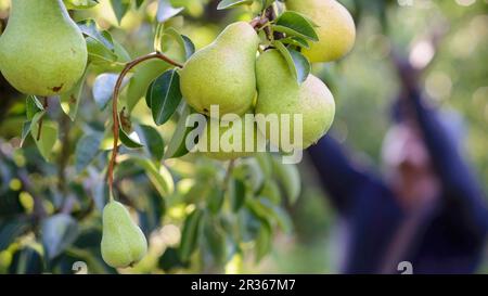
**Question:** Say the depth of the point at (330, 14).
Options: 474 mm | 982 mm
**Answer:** 982 mm

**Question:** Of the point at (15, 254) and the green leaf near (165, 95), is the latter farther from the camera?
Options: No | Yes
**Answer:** No

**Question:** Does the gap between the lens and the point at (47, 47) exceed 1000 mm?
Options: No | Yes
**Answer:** No

